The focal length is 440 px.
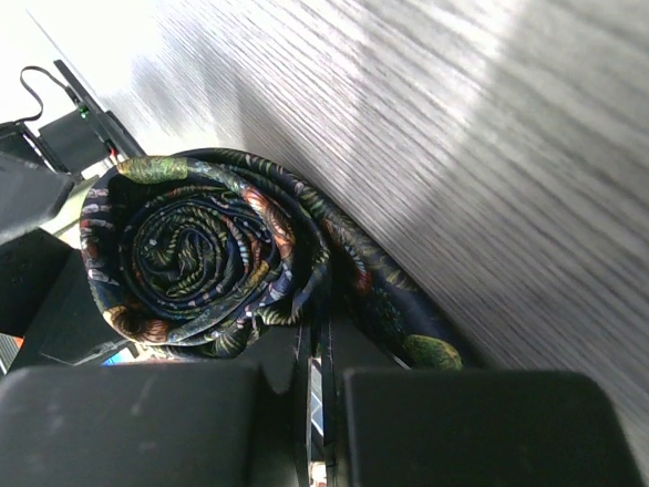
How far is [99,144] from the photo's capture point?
463mm

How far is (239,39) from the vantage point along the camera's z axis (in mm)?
99

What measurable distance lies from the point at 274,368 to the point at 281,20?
0.064m

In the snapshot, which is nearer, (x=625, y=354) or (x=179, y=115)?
(x=625, y=354)

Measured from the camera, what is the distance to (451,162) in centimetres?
6.5

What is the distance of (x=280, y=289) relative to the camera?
4.17 inches

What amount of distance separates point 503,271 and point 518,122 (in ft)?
0.093

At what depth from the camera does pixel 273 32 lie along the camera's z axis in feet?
0.278

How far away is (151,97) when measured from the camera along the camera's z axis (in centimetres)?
22.3

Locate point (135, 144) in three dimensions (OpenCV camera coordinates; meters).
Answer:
(-0.181, -0.095, 0.416)

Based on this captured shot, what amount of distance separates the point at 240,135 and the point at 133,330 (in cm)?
6.8

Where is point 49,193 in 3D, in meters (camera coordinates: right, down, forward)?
(-0.071, -0.013, 0.112)

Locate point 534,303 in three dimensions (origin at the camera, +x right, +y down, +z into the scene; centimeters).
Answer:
(3.4, 1.0, 7.0)

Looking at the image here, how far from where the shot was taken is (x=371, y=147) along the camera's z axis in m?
0.081

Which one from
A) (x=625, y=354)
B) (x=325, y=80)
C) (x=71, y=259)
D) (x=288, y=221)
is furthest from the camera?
(x=71, y=259)

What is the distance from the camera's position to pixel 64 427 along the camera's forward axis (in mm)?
32

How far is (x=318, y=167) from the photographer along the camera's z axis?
106 mm

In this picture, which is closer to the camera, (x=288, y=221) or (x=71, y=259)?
(x=288, y=221)

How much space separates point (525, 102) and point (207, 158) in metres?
0.098

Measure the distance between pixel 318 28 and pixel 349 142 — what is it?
22mm

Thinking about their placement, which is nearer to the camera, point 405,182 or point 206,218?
point 405,182

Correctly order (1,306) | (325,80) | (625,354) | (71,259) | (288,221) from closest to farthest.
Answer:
1. (625,354)
2. (325,80)
3. (288,221)
4. (1,306)
5. (71,259)

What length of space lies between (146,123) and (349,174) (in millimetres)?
239
